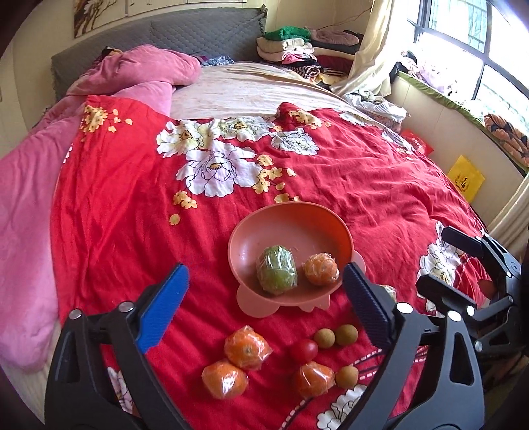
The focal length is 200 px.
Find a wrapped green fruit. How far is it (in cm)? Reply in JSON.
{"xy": [277, 269], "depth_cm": 20.8}
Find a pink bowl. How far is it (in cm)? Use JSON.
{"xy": [251, 232], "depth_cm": 25.7}
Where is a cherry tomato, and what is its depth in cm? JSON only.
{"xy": [304, 349], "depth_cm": 16.8}
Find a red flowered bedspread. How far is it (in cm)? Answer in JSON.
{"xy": [331, 185], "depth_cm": 33.1}
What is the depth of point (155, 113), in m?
0.388
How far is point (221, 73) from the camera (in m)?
1.047
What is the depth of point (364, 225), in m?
0.286
